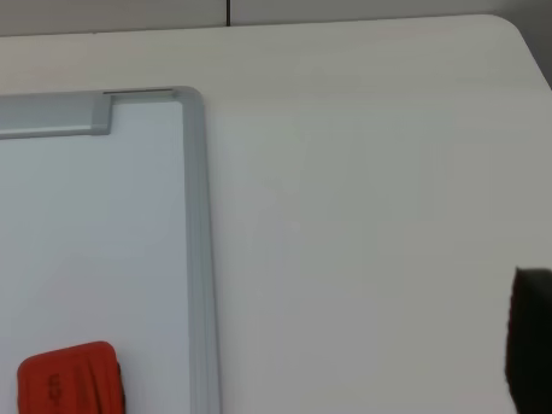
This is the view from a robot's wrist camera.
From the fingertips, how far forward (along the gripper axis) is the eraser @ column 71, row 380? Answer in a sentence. The remaining forward travel before the fingers are even with the eraser @ column 71, row 380 is 0.218 m.
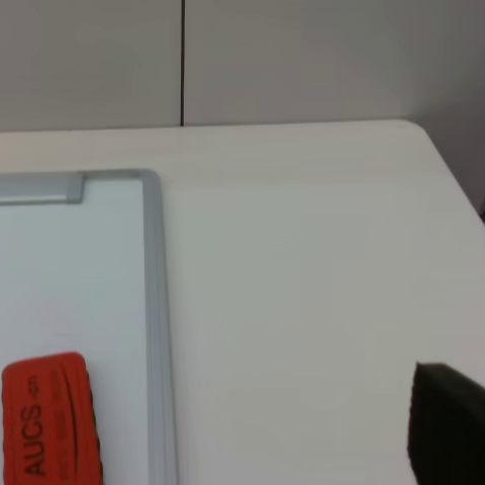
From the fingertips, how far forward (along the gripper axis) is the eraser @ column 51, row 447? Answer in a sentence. The remaining forward travel before the fingers are even with the eraser @ column 51, row 447 is 0.193 m.
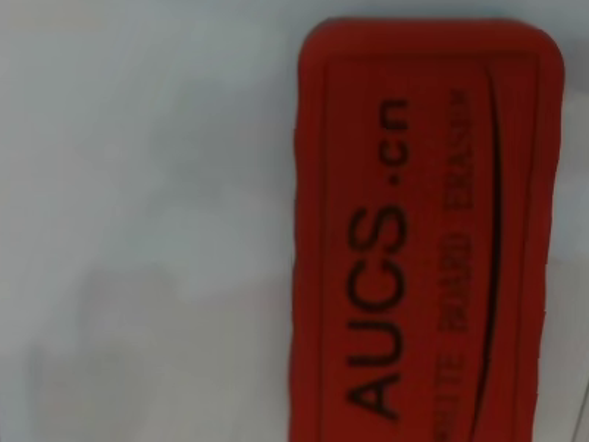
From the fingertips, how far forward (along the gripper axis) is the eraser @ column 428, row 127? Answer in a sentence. The remaining forward travel before the fingers are even with the eraser @ column 428, row 127 is 0.089 m.
